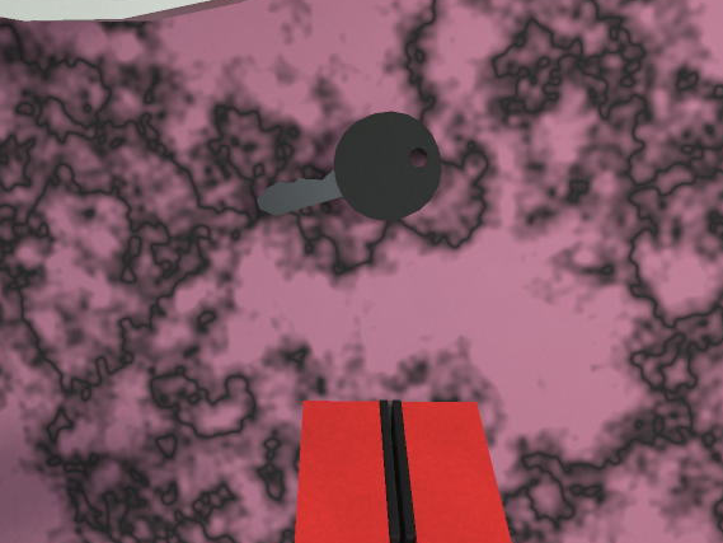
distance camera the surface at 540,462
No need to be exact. About 170 mm
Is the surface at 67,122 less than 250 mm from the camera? Yes
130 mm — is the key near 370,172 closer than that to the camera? No
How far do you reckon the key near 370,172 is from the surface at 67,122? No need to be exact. About 70 mm
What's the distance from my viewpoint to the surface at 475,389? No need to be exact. About 169 mm
